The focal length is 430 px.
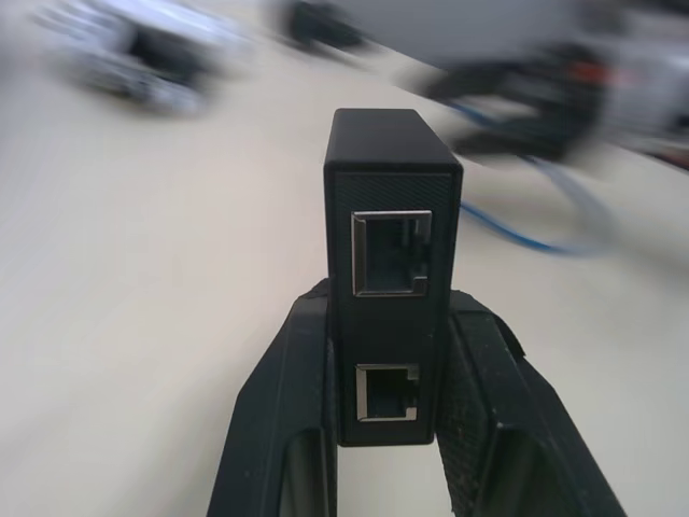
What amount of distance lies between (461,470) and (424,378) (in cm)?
1.6

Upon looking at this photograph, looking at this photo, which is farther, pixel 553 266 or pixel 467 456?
pixel 553 266

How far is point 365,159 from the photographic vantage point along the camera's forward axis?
0.220 ft

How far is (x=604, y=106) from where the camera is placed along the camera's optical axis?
0.726 ft

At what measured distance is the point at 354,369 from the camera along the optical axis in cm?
7.8

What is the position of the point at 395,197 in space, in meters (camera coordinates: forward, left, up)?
(0.067, -0.008, 0.010)

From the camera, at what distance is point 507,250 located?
0.932 feet

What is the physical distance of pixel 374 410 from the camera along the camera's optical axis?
0.081m

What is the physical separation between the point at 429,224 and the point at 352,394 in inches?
1.39

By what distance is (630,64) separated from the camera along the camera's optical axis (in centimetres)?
21.4

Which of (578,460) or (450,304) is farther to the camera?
(450,304)

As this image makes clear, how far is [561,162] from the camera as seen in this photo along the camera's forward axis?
0.792 ft

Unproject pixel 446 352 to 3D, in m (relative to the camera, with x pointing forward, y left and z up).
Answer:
(0.075, -0.018, -0.016)

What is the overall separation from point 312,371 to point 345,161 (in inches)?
1.30

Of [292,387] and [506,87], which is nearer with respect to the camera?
[292,387]

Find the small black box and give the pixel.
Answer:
(392, 259)

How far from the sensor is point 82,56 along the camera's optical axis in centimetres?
28.8

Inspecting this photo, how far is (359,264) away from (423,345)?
0.019m
